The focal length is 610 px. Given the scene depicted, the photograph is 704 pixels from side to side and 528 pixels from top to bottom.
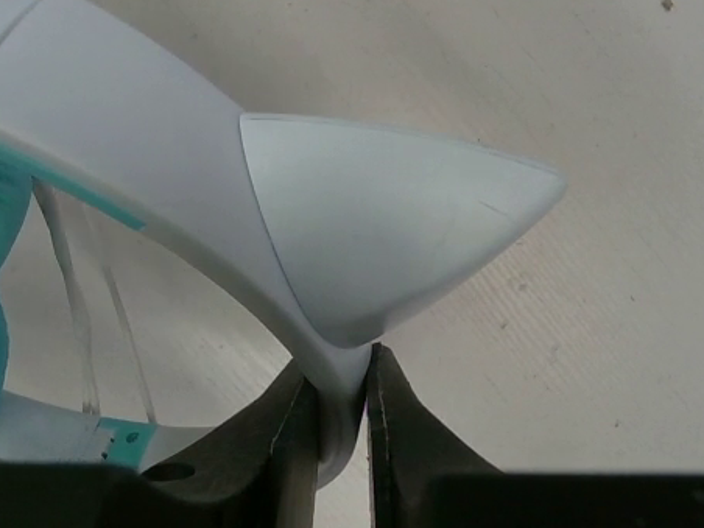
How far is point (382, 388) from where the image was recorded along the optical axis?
0.113 metres

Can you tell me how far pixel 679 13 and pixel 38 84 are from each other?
12.47 inches

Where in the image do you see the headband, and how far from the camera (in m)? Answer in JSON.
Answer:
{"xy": [156, 126], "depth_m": 0.094}

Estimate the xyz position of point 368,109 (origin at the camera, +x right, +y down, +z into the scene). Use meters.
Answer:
(0.009, -0.079, 0.319)

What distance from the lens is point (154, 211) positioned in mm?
88

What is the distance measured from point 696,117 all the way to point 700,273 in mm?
80

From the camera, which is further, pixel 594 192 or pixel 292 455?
pixel 594 192

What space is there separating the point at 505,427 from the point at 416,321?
0.249 feet

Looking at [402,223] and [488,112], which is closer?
[402,223]

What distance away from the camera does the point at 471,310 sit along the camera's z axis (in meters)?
0.323

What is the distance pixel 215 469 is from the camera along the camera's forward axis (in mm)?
75

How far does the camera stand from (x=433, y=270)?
11.4cm

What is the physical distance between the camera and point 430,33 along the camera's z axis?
0.314 metres

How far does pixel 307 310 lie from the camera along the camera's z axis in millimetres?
107

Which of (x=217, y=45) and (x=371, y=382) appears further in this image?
(x=217, y=45)

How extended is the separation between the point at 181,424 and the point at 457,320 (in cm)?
16.3

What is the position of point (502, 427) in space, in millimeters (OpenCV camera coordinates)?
(82, 89, 326)

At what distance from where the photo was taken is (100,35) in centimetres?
9.9
